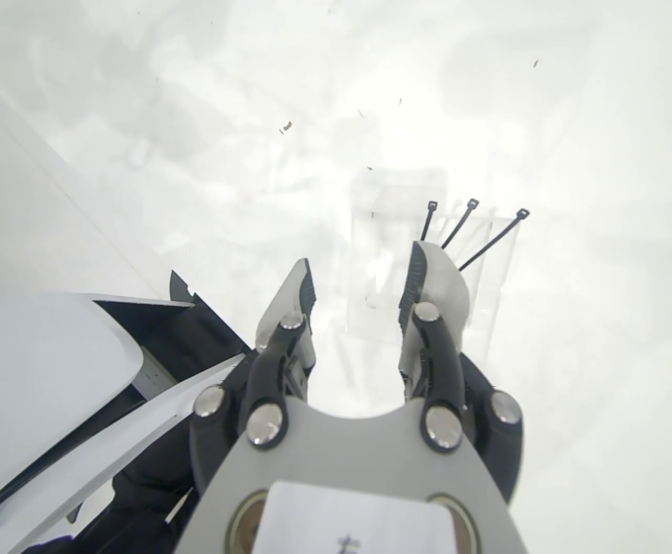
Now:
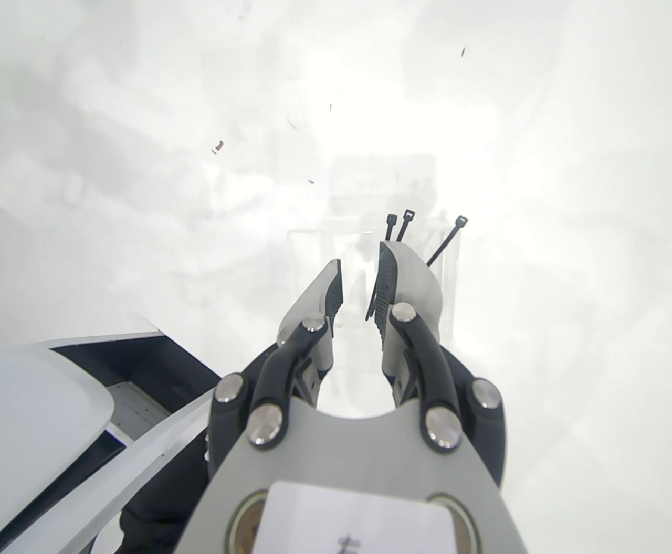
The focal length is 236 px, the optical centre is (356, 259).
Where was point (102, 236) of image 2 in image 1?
[158, 200]
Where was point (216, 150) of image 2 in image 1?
[284, 130]
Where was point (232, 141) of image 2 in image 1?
[300, 123]
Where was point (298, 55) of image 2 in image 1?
[378, 51]
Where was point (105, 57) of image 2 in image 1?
[192, 32]
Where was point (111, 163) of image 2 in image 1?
[180, 132]
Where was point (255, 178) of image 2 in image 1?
[316, 160]
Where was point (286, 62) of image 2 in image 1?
[365, 56]
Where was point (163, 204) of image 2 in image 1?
[223, 175]
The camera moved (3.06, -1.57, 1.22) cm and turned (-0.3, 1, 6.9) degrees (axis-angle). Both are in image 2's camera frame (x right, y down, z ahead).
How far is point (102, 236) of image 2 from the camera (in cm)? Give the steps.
In image 1: (158, 200)
Lens distortion: small
Without the rotation = (158, 200) rotated by (0.3, -1, -6.9) degrees = (145, 223)
Shift in x = 145 - 102 = 43 px
Pixels from centre = 145 - 356 = -211 px
Depth = (focal length × move right - pixels from centre × move ahead) / shift = (236 × 3.06 - (-211) × 1.22) / 43 = (722.16 - (-257.42)) / 43 = 979.58 / 43 = 22.8 cm
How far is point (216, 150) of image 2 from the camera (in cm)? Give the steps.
In image 1: (284, 130)
Lens distortion: small
Without the rotation = (284, 130) rotated by (0.3, -1, -6.9) degrees = (264, 138)
Shift in x = 264 - 216 = 48 px
Pixels from centre = 264 - 356 = -92 px
Depth = (focal length × move right - pixels from centre × move ahead) / shift = (236 × 3.06 - (-92) × 1.22) / 48 = (722.16 - (-112.24)) / 48 = 834.4 / 48 = 17.4 cm
